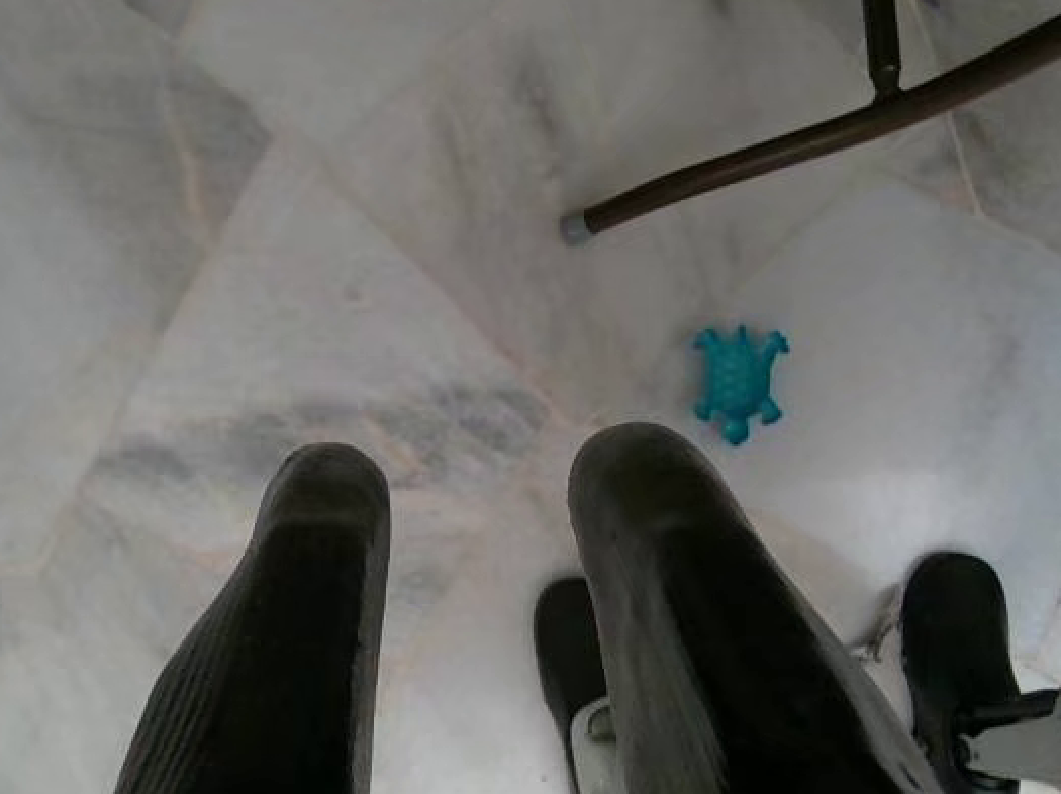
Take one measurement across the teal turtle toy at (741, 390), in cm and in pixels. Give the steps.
Actual size ≈ 8.7 cm
Opposite edges: (741, 326), (741, 441)
Apparent size = 441 - 326 = 115 px
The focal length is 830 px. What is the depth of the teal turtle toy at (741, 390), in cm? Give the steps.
Distance from the camera = focal length × actual size / apparent size = 830 × 8.7 / 115 = 62.8 cm
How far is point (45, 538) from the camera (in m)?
0.674
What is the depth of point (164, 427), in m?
0.670
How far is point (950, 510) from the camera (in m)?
0.609
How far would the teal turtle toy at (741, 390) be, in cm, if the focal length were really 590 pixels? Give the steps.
Distance from the camera = focal length × actual size / apparent size = 590 × 8.7 / 115 = 44.6 cm
